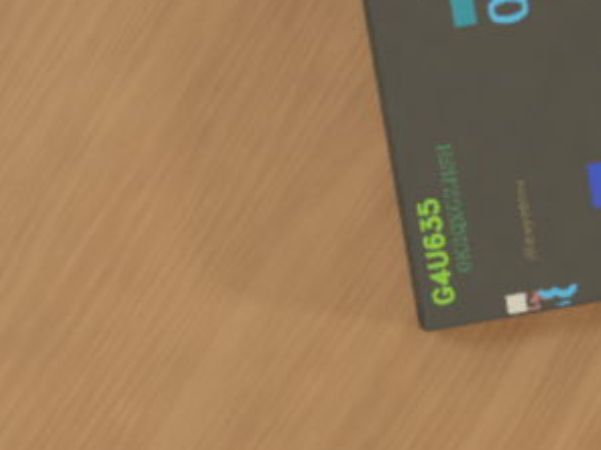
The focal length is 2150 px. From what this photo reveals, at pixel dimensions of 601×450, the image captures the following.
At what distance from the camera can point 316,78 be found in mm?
507

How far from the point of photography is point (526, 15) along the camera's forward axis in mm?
482

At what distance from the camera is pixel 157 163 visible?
50.7cm

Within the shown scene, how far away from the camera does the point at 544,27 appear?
0.482 metres

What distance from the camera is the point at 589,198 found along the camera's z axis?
18.97 inches

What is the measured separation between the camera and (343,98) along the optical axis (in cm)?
50.8

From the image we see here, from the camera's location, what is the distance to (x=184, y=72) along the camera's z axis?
507mm

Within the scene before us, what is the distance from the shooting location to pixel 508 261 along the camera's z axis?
18.96 inches

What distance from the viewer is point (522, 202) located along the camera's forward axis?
0.482 metres
